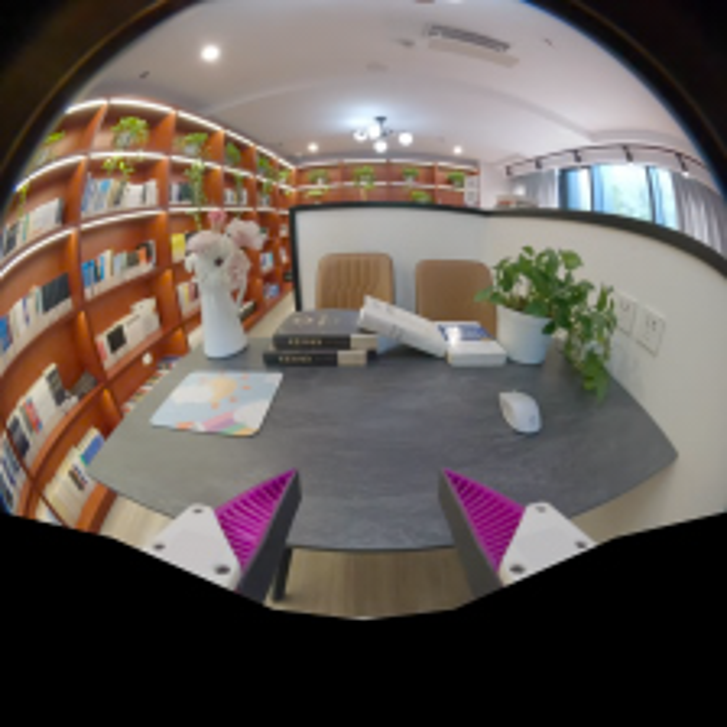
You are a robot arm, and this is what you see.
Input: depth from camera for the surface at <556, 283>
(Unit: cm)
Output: 47.6cm
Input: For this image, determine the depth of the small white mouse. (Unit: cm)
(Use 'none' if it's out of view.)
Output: 41.2cm
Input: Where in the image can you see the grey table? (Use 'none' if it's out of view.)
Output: <374, 449>
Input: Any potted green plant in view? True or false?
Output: true
